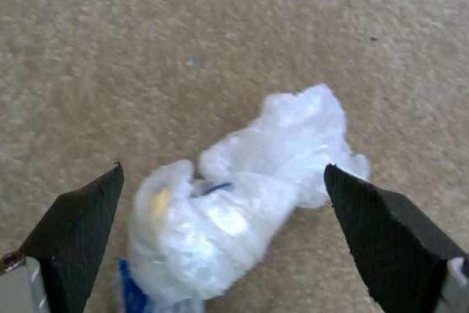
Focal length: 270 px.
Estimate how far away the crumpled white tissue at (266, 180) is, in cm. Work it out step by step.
True span: about 14.3 cm
Opposite edges: (131, 270), (345, 128)
Span in pixels = sqrt((345 - 131)^2 + (270 - 128)^2) = 257 px
Depth = focal length * true span / span in pixels = 270 * 14.3 / 257 = 15.0 cm
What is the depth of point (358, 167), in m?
0.174
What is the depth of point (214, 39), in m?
0.212
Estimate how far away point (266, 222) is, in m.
0.140
